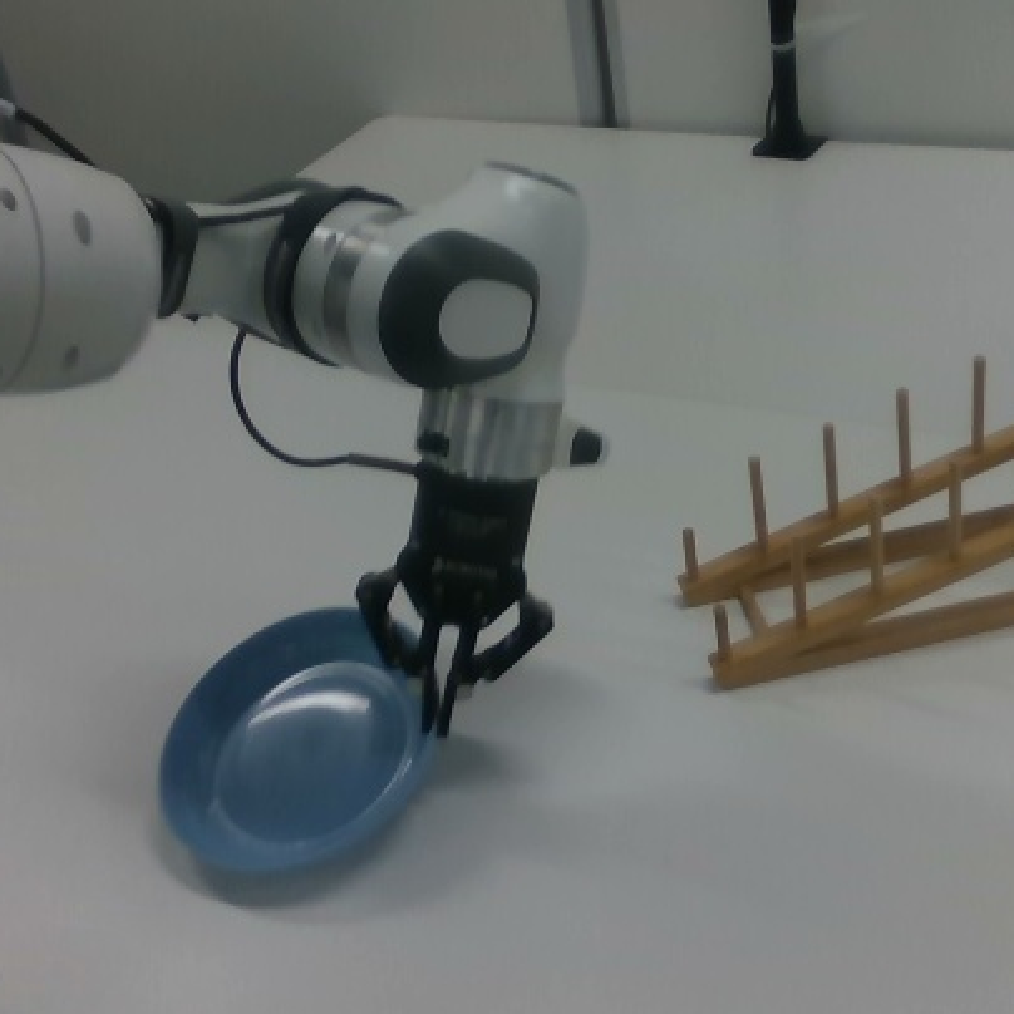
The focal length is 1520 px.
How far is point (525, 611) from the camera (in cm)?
96.9
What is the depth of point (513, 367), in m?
0.90
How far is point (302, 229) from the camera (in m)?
0.86
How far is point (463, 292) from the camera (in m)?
0.82
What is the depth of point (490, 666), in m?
0.97
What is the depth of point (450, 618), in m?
0.96
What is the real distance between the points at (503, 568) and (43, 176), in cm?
40.7
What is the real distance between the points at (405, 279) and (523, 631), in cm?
26.2
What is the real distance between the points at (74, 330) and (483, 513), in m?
0.33
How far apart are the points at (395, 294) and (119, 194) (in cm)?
17.6
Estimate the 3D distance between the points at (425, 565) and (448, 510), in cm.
5.0
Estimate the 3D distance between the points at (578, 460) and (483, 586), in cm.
10.0
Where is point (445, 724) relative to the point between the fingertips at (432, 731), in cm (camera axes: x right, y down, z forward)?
0.9, -0.7, -1.2
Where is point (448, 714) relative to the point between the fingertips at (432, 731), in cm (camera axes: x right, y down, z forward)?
1.1, -1.4, -1.4
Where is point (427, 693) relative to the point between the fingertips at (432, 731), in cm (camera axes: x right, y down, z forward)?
-0.2, -2.7, -1.7
